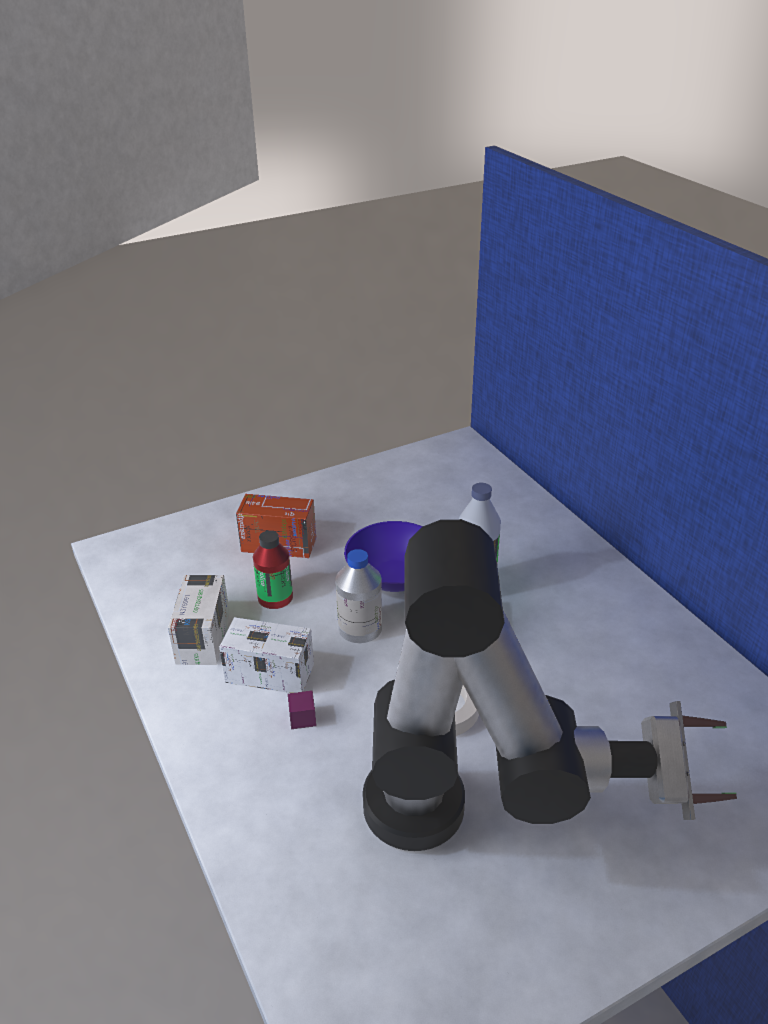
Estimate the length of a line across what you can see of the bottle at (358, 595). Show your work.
Physical size ≈ 6.7 cm
Endpoints: (336, 597), (381, 594)
Size in pixels = √((381 − 336)² + (597 − 594)²) = 45 px
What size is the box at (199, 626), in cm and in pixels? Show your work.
Physical size ≈ 13.7 cm
Endpoints: (199, 575), (199, 664)
Size in pixels = 664 − 575 = 89 px
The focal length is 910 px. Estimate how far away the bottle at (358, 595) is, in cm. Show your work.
Distance = focal length × physical size ÷ size in pixels = 910 × 6.7 ÷ 45 = 135.5 cm
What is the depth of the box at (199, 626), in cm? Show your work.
Distance = focal length × physical size ÷ size in pixels = 910 × 13.7 ÷ 89 = 140.1 cm
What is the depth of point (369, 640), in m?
1.39
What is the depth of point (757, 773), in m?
1.19
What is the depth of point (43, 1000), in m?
1.88
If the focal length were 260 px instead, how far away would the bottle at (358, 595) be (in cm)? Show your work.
Distance = focal length × physical size ÷ size in pixels = 260 × 6.7 ÷ 45 = 38.7 cm
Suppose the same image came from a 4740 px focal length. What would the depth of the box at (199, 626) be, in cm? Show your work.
Distance = focal length × physical size ÷ size in pixels = 4740 × 13.7 ÷ 89 = 729.6 cm
